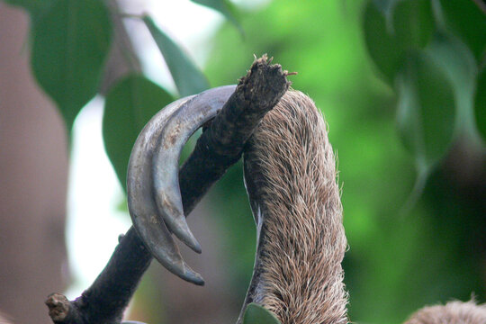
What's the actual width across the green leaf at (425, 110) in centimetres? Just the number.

2.9

